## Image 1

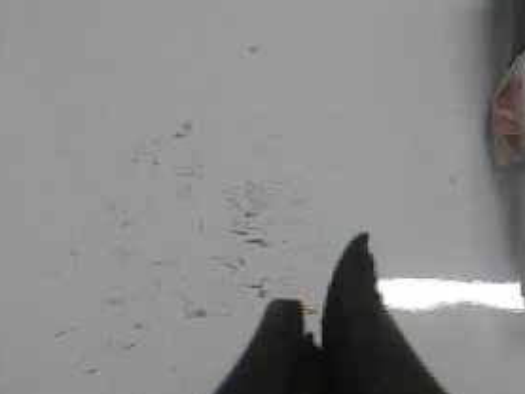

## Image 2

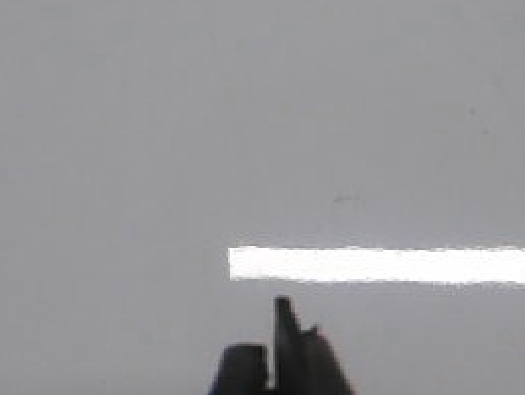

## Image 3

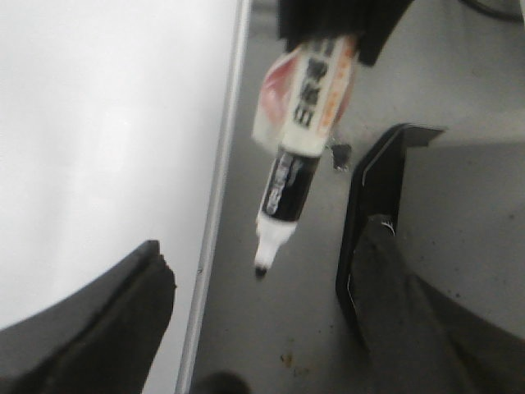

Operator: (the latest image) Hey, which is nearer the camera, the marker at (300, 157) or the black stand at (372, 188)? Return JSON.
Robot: {"answer": "marker"}
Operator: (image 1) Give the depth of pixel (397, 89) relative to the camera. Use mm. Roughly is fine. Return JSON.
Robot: {"answer_mm": 348}
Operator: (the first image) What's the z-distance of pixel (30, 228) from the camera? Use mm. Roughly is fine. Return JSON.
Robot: {"answer_mm": 344}
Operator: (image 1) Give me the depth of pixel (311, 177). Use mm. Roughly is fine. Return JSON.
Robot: {"answer_mm": 343}
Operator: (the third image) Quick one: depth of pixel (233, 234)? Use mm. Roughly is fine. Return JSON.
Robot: {"answer_mm": 1084}
